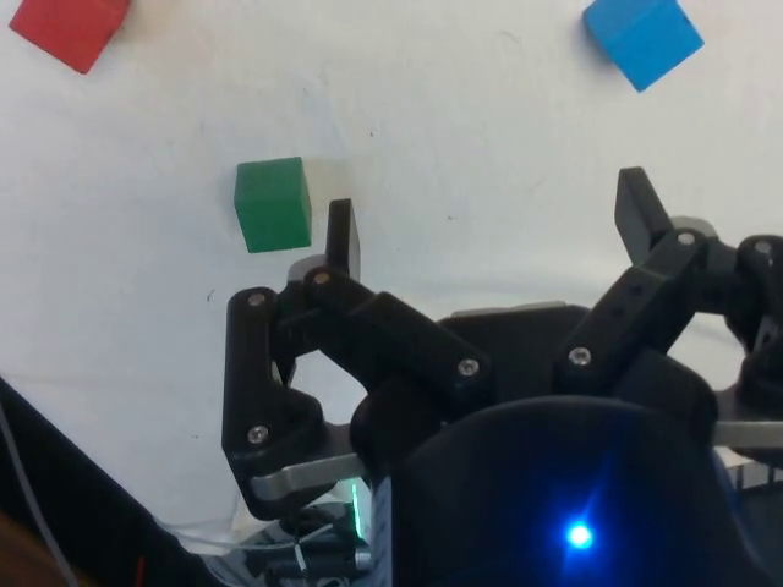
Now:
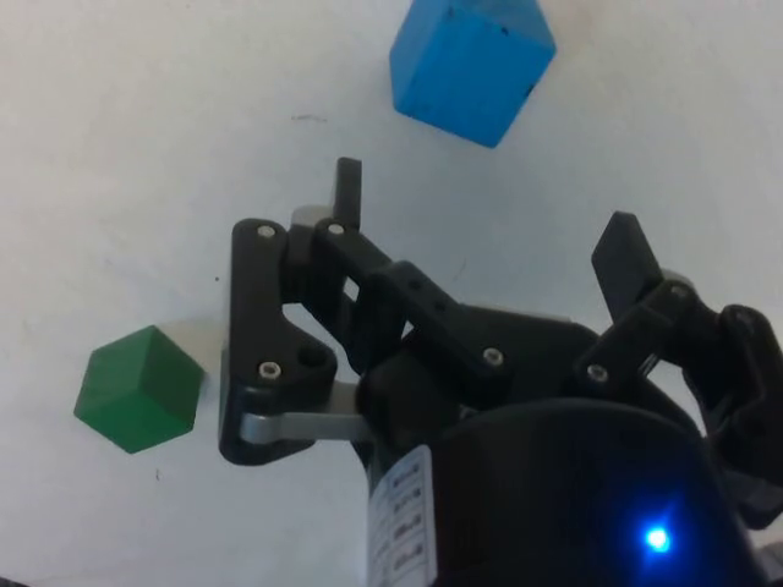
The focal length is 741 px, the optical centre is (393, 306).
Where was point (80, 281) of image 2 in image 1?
[272, 100]
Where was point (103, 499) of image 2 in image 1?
[146, 306]
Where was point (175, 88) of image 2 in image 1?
out of view
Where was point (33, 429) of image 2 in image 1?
[138, 219]
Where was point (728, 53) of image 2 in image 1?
[760, 90]
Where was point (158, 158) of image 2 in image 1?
[395, 24]
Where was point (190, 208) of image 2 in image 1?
[391, 71]
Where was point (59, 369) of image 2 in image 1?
[200, 170]
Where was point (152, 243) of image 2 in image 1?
[346, 88]
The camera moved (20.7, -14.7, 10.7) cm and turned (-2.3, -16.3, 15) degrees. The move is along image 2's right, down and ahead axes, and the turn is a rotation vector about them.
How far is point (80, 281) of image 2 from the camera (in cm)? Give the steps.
In image 1: (272, 100)
Lens distortion: small
With the camera's turn undone = (272, 100) rotated by (2.3, 16.3, -15) degrees = (429, 82)
Shift in x = 429 − 80 = 349 px
Pixels from centre = 429 − 393 = 36 px
Depth = (focal length × move right − pixels from centre × move ahead) / shift = (741 × 20.7 − 36 × 10.7) / 349 = (15338.7 − 385.2) / 349 = 14953.5 / 349 = 42.8 cm
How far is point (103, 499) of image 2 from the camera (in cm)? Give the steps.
In image 1: (146, 306)
Lens distortion: small
With the camera's turn undone = (146, 306) rotated by (2.3, 16.3, -15) degrees = (367, 311)
Shift in x = 367 − 103 = 264 px
Pixels from centre = 367 − 393 = -26 px
Depth = (focal length × move right − pixels from centre × move ahead) / shift = (741 × 20.7 − (-26) × 10.7) / 264 = (15338.7 − (-278.2)) / 264 = 15616.9 / 264 = 59.2 cm
